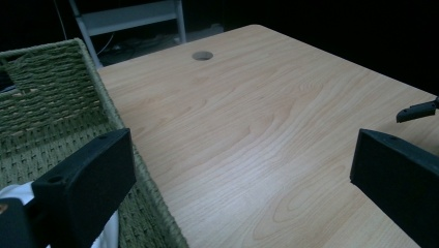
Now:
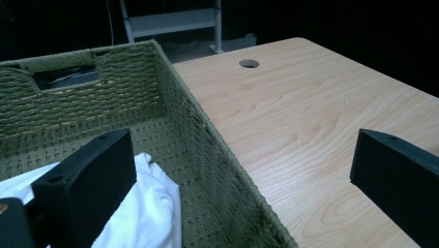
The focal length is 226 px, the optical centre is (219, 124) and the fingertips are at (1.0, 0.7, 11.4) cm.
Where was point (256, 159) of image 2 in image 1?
[205, 160]
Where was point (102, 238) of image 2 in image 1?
out of view
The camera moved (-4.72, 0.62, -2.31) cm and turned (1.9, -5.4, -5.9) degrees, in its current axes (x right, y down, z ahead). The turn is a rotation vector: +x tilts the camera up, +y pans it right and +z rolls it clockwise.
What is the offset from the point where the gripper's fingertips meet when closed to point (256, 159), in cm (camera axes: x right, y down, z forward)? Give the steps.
Match in image 1: (205, 160)
Lens distortion: small
With the camera's turn undone = (205, 160) rotated by (-1.9, 5.4, 5.9) degrees = (222, 167)
Parallax in x = 222 - 256 = -34 px
Pixels from centre = 222 - 219 = 3 px
Depth = (focal length * move right - pixels from centre * move ahead) / parallax = (226 * (-4.72) - 3 * (-2.31)) / (-34) = (-1066.72 - (-6.93)) / (-34) = -1059.79 / (-34) = 31.2 cm
Right of the camera = (x - centre x) * depth / focal length = (256 - 219) * 31.2 / 226 = 5.1 cm
Down from the camera = (y - centre y) * depth / focal length = (159 - 124) * 31.2 / 226 = 4.8 cm
From the fingertips = (right, down, depth) - fingertips = (5.1, 4.8, 31.2) - (1.0, 0.7, 11.4) = (4.1, 4.1, 19.8) cm
Would closing now pinch that exact spot? no
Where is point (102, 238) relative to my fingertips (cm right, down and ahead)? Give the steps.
Match in image 1: out of view, so can't triangulate
Estimated depth: about 18.2 cm
Right of the camera: about -9.6 cm
Down from the camera: about 9.3 cm
From the fingertips = (right, down, depth) - fingertips = (-9.6, 9.3, 18.2) - (1.0, 0.7, 11.4) = (-10.6, 8.6, 6.8) cm
Would closing now pinch that exact spot? no
